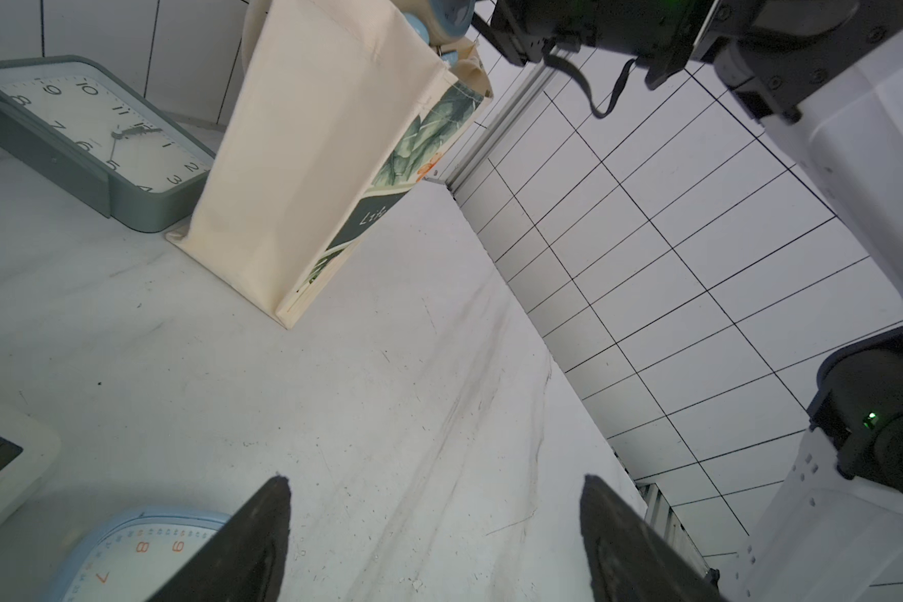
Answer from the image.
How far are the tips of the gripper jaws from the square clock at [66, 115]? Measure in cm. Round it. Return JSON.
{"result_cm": 39}
